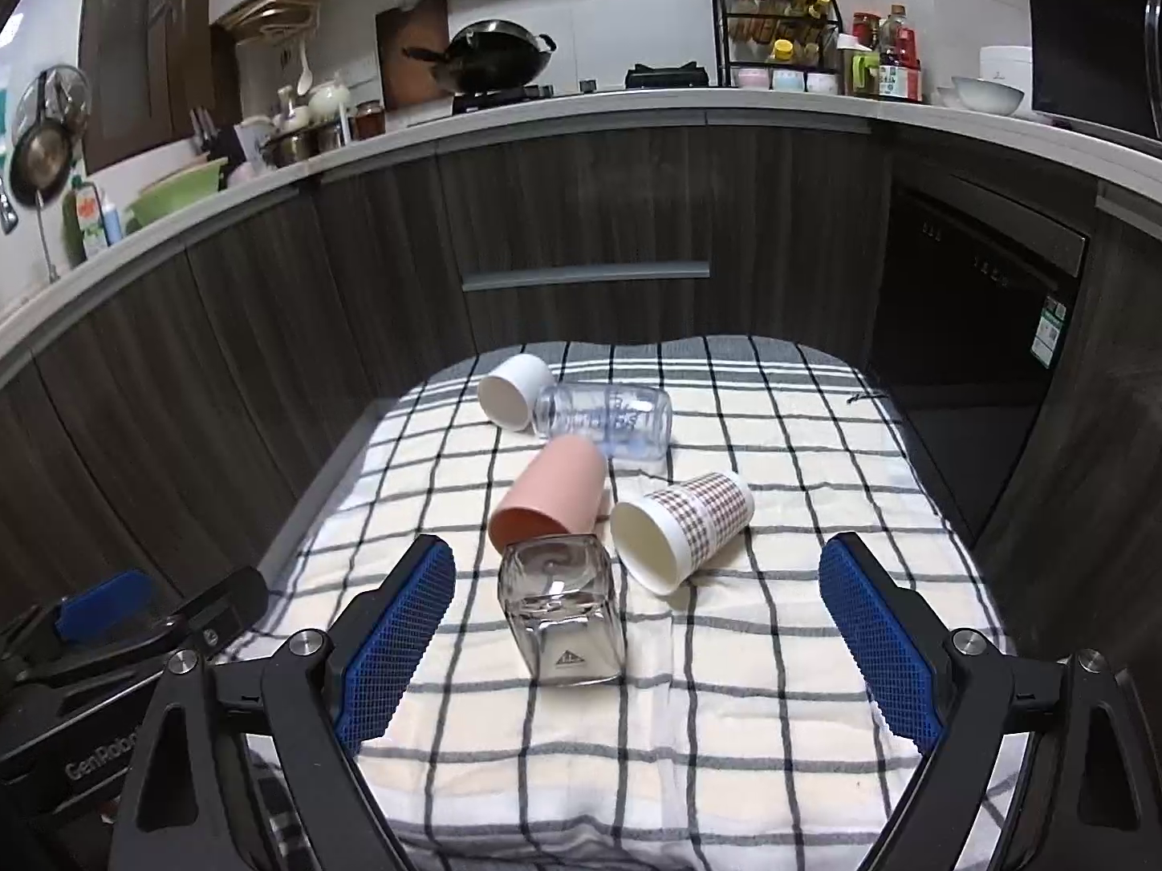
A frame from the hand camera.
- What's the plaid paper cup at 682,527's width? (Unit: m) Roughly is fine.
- About 0.06 metres
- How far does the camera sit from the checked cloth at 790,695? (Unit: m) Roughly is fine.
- About 0.27 metres
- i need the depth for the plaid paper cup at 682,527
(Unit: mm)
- About 320 millimetres
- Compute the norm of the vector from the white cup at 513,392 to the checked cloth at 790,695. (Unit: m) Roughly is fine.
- About 0.37 metres
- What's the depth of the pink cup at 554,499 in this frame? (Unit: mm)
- About 343 millimetres
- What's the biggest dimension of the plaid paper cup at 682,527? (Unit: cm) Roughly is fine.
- About 11 centimetres
